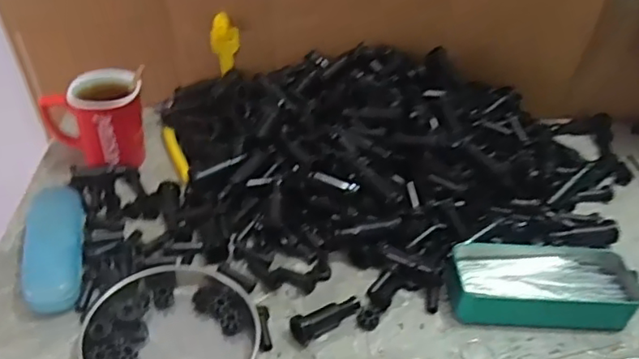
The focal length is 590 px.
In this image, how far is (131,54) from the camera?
2.460ft

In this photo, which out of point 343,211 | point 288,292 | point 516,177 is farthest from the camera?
point 516,177

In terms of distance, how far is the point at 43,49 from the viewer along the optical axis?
72.2 cm

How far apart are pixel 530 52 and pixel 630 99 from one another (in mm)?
153

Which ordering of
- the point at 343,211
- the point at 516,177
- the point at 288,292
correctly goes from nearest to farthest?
the point at 288,292
the point at 343,211
the point at 516,177

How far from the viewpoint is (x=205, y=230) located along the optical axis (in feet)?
1.864

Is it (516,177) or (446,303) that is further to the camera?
(516,177)

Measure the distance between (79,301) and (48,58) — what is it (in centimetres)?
37.4

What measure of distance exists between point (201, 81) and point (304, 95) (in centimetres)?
15.2

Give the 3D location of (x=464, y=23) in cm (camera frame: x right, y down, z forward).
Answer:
(16.7, -18.2, 73.6)

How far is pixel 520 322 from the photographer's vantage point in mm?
529

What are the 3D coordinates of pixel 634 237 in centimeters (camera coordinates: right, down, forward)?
(32.7, 6.3, 65.0)

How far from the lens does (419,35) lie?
2.483 ft

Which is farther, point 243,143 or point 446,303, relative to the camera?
point 243,143

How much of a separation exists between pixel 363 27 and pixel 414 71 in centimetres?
9.2

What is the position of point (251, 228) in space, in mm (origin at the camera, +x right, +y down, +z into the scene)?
(-69, 50, 579)

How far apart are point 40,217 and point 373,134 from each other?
345mm

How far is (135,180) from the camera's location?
640 millimetres

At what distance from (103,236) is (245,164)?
0.527 feet

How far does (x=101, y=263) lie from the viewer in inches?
20.67

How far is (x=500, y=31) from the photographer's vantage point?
2.442 feet

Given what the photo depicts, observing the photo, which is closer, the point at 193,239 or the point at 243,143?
the point at 193,239

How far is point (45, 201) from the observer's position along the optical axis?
0.563 m
